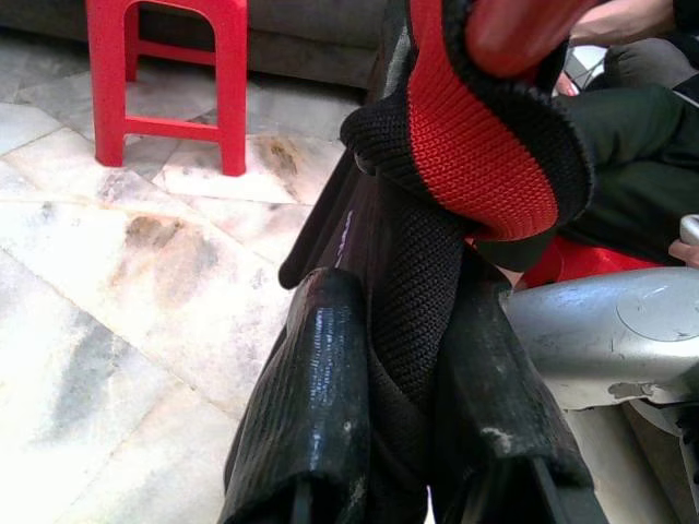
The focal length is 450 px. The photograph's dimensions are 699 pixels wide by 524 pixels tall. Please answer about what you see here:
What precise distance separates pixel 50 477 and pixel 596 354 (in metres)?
0.762

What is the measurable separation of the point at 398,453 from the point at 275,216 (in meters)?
1.062

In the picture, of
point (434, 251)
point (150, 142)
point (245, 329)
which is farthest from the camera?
point (150, 142)

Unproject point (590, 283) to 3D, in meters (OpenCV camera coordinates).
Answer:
(0.166, 0.015, 0.309)

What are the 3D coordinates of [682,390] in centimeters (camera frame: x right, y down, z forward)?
(19.6, 7.7, 26.3)

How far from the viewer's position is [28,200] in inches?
34.97

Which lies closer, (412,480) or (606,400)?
(412,480)

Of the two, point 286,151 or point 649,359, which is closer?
point 649,359

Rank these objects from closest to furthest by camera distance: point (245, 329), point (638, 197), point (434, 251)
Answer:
point (434, 251) < point (638, 197) < point (245, 329)

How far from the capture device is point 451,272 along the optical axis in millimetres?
66

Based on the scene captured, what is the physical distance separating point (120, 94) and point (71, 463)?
700 millimetres

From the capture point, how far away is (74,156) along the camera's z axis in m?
0.981

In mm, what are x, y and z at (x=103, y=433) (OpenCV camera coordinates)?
(-406, 279, 706)

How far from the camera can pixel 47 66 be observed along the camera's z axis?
1.100 m

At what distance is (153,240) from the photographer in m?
0.937

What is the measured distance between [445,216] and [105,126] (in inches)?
42.24

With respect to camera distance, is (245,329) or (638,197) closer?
(638,197)

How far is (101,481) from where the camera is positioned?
2.201 ft

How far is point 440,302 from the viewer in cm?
6.5

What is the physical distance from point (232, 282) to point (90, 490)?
43.8cm

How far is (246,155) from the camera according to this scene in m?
1.183

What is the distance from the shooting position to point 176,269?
91.8 cm

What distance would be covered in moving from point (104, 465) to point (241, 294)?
38.7 centimetres
